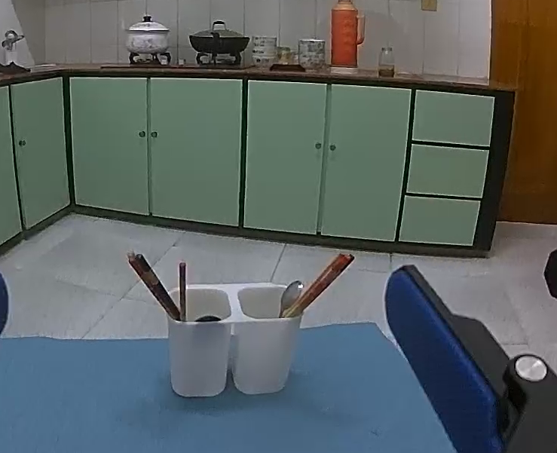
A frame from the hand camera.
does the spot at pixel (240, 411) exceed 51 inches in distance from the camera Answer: no
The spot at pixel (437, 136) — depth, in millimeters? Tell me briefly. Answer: The spot at pixel (437, 136) sits 1905 millimeters from the camera.
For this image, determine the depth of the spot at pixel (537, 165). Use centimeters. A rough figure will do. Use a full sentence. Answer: The estimated depth of the spot at pixel (537, 165) from the camera is 241 centimeters.
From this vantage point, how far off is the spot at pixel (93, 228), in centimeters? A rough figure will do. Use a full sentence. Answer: In this image, the depth of the spot at pixel (93, 228) is roughly 221 centimeters.
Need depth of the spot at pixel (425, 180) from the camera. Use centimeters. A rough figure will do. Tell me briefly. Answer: The depth of the spot at pixel (425, 180) is 199 centimeters.
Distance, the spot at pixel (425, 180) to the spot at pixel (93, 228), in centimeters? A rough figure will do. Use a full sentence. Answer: Measured point to point, the spot at pixel (425, 180) and the spot at pixel (93, 228) are 161 centimeters apart.
